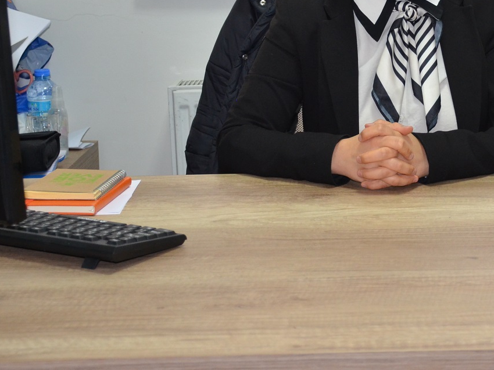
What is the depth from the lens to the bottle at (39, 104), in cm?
248.0
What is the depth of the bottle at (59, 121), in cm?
243.0
